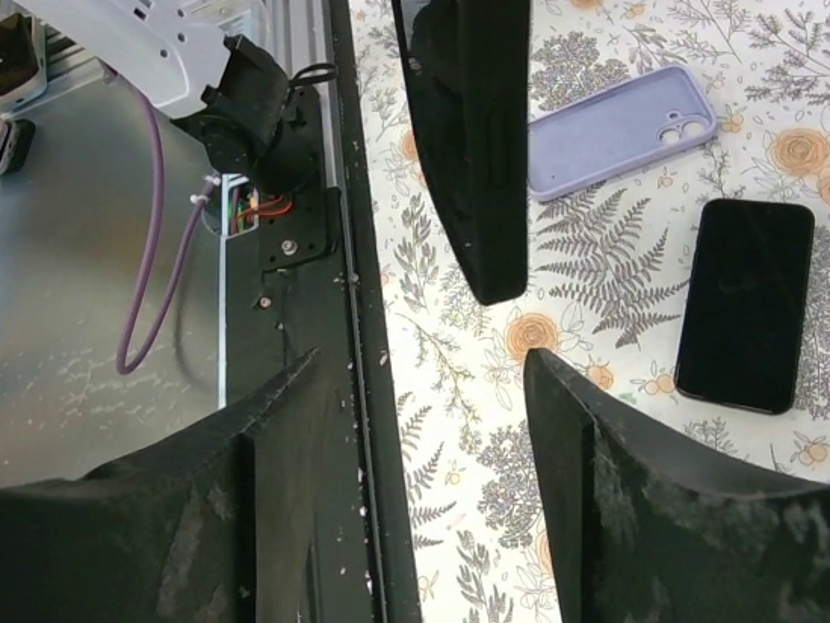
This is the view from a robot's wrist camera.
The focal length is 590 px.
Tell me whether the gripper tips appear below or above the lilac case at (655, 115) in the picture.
The gripper tips appear below the lilac case at (655, 115) in the picture.
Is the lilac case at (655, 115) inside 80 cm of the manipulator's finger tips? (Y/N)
Y.
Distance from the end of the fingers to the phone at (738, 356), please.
31.5 cm, roughly.
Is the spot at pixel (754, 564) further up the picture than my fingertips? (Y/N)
N.
